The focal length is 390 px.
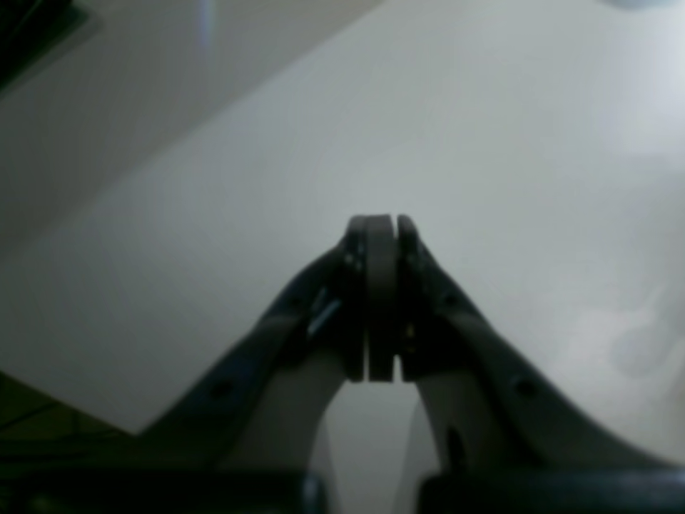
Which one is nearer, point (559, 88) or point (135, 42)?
point (559, 88)

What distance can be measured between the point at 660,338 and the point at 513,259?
0.248 ft

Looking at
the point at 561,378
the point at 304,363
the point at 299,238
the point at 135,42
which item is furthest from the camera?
the point at 135,42

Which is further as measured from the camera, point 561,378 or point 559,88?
point 559,88

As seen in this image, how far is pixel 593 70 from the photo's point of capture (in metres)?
0.238

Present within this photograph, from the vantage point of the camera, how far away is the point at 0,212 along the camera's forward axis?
0.310 metres

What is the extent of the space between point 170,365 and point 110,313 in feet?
0.188

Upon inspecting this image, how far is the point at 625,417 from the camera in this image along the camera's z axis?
0.518 ft

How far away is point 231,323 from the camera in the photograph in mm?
224

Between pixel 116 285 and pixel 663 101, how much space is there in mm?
355

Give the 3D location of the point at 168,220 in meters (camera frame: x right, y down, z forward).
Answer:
(-0.114, -0.024, 0.268)

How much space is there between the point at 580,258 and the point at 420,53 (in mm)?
186

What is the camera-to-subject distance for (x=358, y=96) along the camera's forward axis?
10.88 inches

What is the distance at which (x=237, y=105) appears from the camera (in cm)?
30.1

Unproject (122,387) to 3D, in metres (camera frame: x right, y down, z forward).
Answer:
(-0.120, 0.072, 0.223)

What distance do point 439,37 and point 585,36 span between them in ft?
0.327

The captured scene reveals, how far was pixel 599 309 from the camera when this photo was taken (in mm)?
179

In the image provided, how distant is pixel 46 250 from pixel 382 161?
0.236m

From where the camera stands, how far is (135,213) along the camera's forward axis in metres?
0.278

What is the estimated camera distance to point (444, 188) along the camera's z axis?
228 millimetres

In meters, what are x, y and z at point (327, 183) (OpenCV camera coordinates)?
(-0.009, -0.047, 0.249)

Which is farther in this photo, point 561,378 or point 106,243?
point 106,243

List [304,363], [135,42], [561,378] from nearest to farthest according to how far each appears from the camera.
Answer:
[304,363] < [561,378] < [135,42]
